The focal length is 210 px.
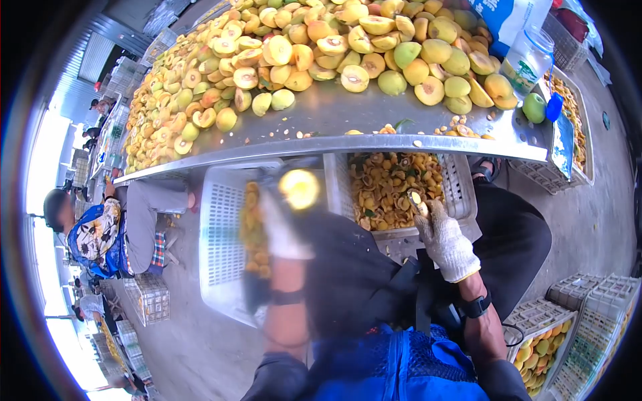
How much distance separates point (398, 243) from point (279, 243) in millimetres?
539

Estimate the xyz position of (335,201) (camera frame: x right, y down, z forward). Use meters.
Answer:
(-0.007, -0.008, 0.511)

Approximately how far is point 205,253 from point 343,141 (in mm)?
639

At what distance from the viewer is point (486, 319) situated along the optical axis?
0.781ft

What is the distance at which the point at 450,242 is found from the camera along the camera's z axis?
291 millimetres

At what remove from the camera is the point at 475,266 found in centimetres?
27.1

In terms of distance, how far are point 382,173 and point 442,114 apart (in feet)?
1.187

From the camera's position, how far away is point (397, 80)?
1.118ft

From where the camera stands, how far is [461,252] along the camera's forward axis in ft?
0.926

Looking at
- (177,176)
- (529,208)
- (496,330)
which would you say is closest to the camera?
(496,330)

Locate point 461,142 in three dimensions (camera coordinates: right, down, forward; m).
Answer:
(0.202, -0.102, 0.281)

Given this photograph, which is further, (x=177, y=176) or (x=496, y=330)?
(x=177, y=176)

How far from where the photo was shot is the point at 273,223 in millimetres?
252

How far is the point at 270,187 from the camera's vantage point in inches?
9.44

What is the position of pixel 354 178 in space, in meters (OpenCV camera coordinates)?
(0.055, -0.090, 0.711)

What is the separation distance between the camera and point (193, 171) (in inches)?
41.30

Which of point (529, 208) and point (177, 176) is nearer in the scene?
point (529, 208)

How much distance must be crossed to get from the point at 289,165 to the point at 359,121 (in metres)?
0.186

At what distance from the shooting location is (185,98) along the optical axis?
0.408 meters

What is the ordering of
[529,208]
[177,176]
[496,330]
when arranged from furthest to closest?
[177,176] > [529,208] > [496,330]

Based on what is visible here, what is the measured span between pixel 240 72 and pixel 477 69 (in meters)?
0.523

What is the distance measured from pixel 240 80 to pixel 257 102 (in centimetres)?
7.9
